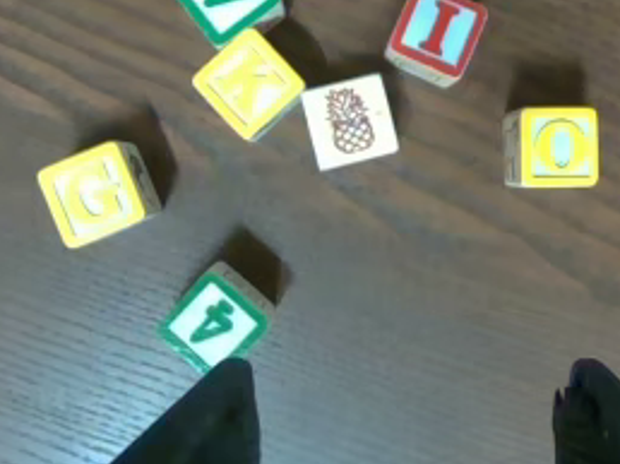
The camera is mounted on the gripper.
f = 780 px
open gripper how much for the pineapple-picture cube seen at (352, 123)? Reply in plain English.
The pineapple-picture cube seen at (352, 123) has a width of 0.030 m.
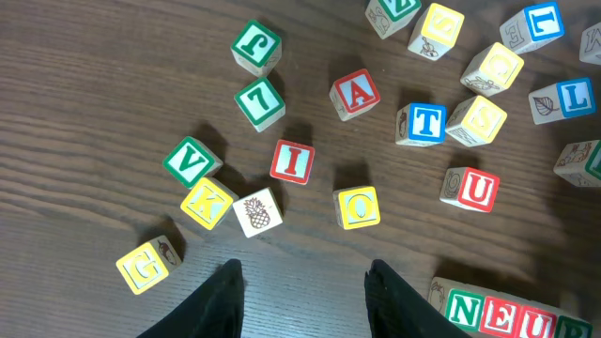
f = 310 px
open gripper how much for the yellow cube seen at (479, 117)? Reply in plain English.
The yellow cube seen at (479, 117) has a width of 0.037 m.
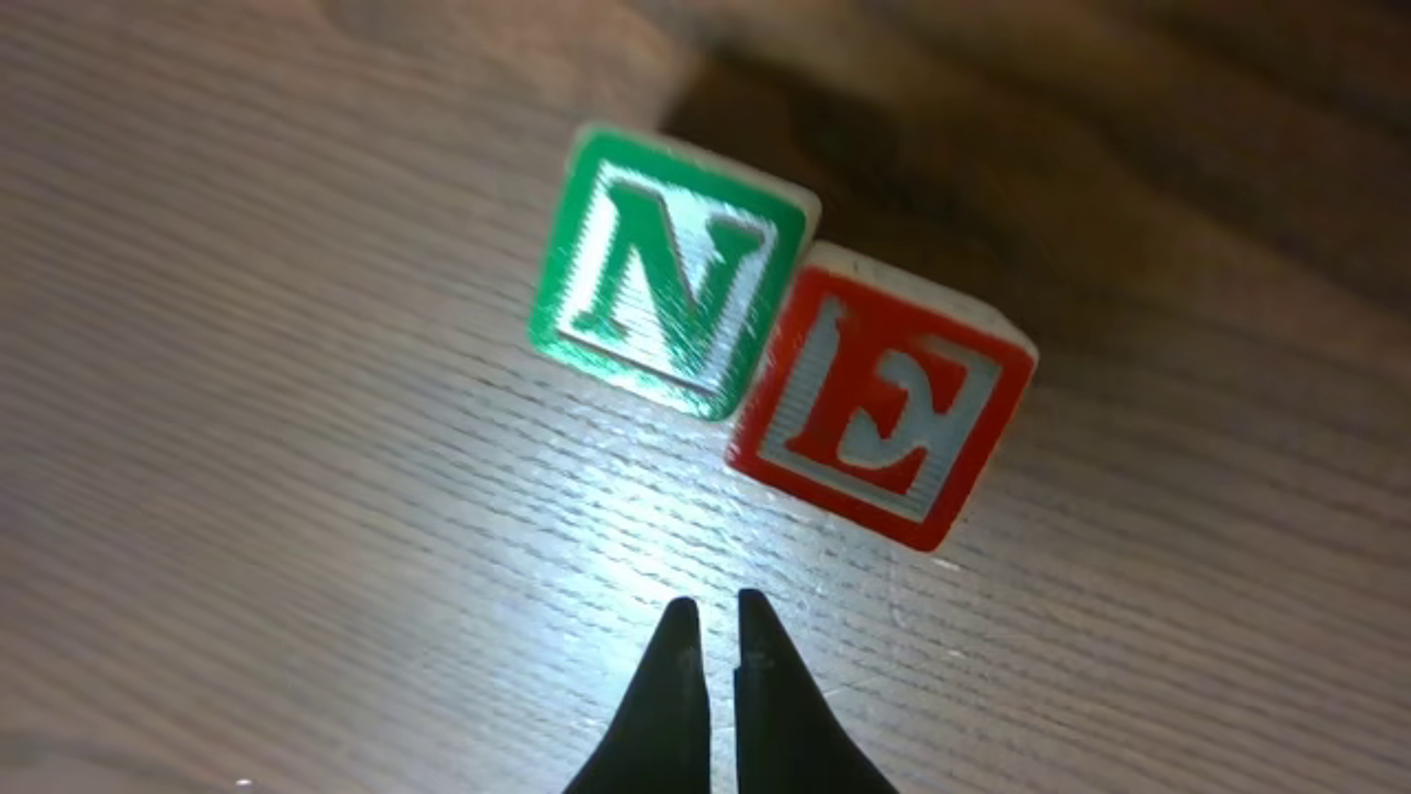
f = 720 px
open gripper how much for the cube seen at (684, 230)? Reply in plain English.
The cube seen at (684, 230) has a width of 0.029 m.
